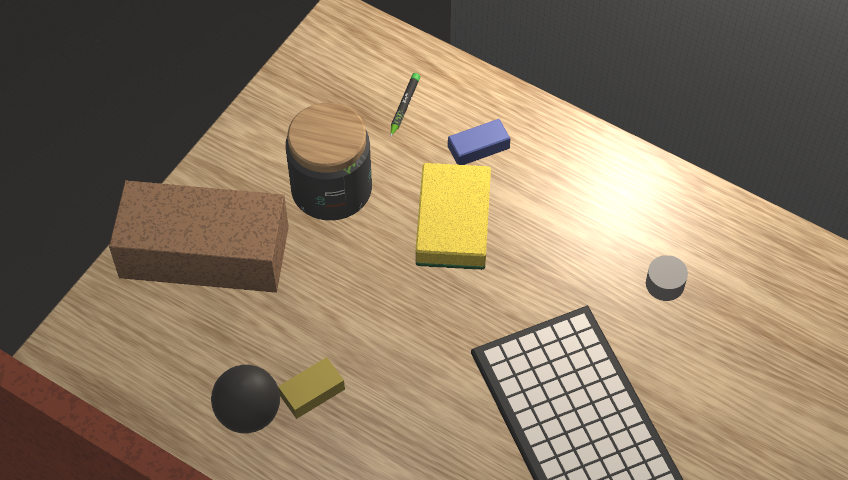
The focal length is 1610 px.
What's the depth to the box at (200, 236)?
(a) 1.1 meters (b) 2.5 meters (c) 1.6 meters (d) 3.9 meters
c
Range to the block at (311, 387)?
(a) 1.6 meters (b) 0.9 meters
a
Say how far the box at (200, 236) is from the ball at (245, 399).
(a) 0.3 meters (b) 0.2 meters (c) 0.4 meters (d) 0.1 meters
b
Say the depth of the point at (626, 230).
(a) 2.6 meters (b) 3.9 meters (c) 1.1 meters (d) 1.7 meters
d
What distance separates the ball at (245, 399) from the camera?
(a) 0.8 meters (b) 1.5 meters (c) 3.0 meters (d) 0.4 meters
b
Depth order question: does the point at (169, 42) come after the jar at (329, 161) going away from the camera?
(a) Yes (b) No
a
What's the distance from my viewpoint to the point at (636, 411)?
(a) 1.6 meters (b) 1.0 meters
a
